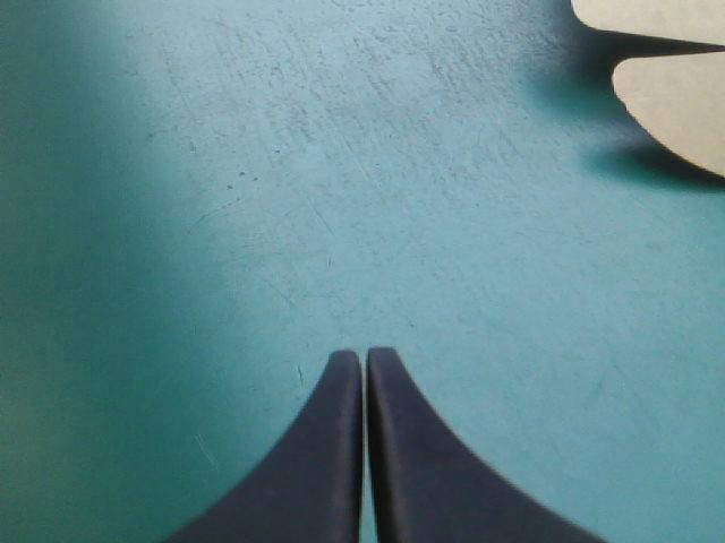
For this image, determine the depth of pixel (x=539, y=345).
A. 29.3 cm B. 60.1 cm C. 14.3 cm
A. 29.3 cm
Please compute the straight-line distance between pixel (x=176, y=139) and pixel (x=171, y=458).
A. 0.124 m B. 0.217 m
B. 0.217 m
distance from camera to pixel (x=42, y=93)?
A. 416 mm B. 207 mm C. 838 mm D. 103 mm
A. 416 mm
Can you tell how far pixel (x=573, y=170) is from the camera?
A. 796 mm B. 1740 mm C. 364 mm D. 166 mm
C. 364 mm
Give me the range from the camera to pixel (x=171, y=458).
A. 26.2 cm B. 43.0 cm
A. 26.2 cm
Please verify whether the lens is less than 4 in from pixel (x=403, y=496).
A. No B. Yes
B. Yes
